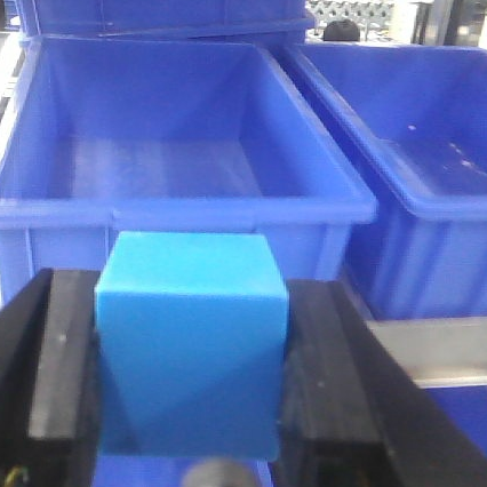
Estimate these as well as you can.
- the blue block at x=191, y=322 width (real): 3.3 cm.
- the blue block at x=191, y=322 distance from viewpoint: 9.8 cm.
